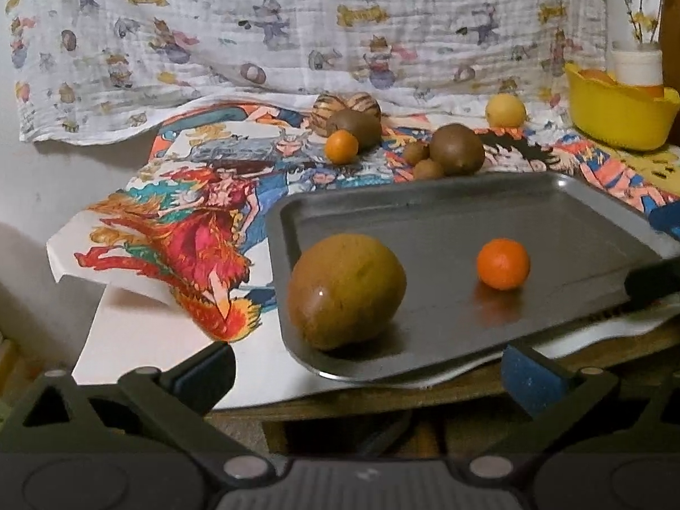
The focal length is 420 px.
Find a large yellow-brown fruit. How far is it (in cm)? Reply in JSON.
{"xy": [347, 284], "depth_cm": 17.9}
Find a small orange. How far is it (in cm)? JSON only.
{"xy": [504, 264], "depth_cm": 23.7}
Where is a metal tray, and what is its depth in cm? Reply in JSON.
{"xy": [582, 238], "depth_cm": 31.2}
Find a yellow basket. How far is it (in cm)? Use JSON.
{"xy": [619, 116], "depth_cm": 49.5}
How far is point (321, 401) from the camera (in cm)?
19.0
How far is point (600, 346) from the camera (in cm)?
21.6
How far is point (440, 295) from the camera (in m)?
0.250
